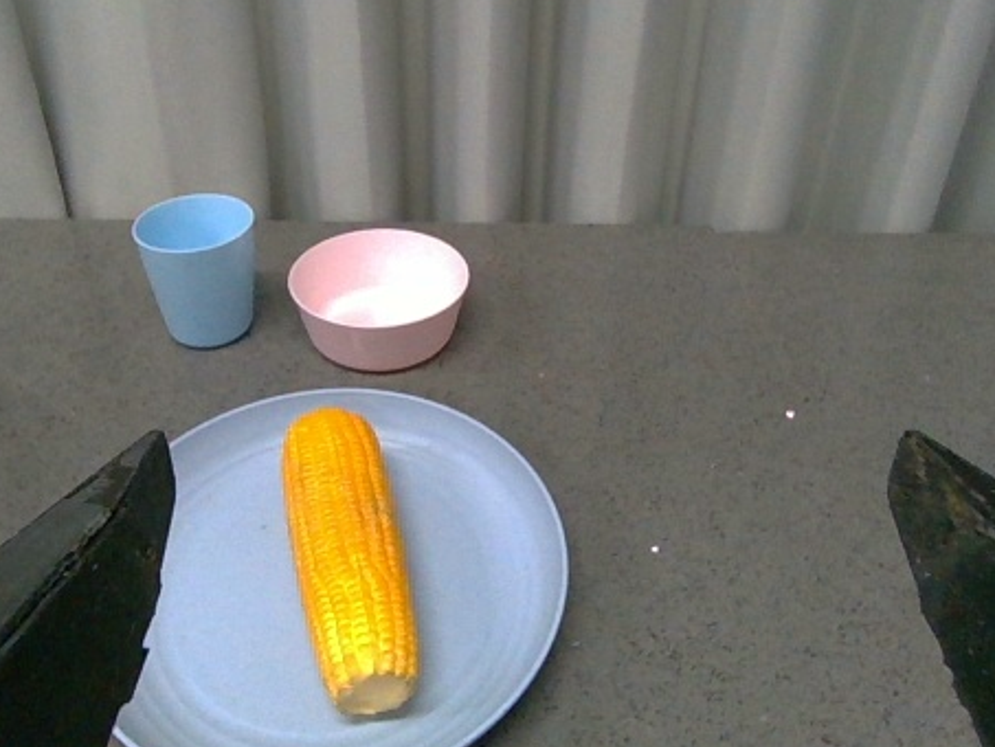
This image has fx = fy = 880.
**Question:** What's the minimum gripper opening that fits around the corn? Answer in centimeters. A rough figure will do. Digits only.
**Answer:** 5

**Question:** Is the cup's width bigger than 10 cm? Reply YES or NO.
**Answer:** NO

**Question:** Using depth, how far is the corn at column 350, row 554 from the cup at column 196, row 271? Answer in centimeters. A rough figure will do. Digits only.
**Answer:** 23

**Question:** For this image, determine the depth of the corn. Answer in centimeters. A rough figure will do. Digits only.
**Answer:** 38

**Question:** The cup — real length? Answer in centimeters. A rough figure will do. Digits only.
**Answer:** 11

